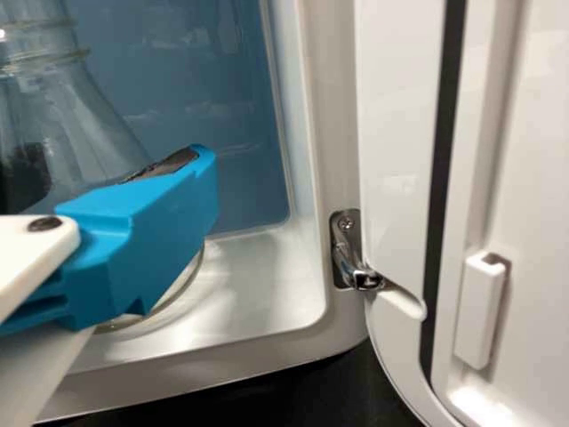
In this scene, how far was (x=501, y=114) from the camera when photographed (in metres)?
0.074

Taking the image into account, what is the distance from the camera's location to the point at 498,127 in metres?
0.075

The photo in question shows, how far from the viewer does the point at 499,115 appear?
7.4cm
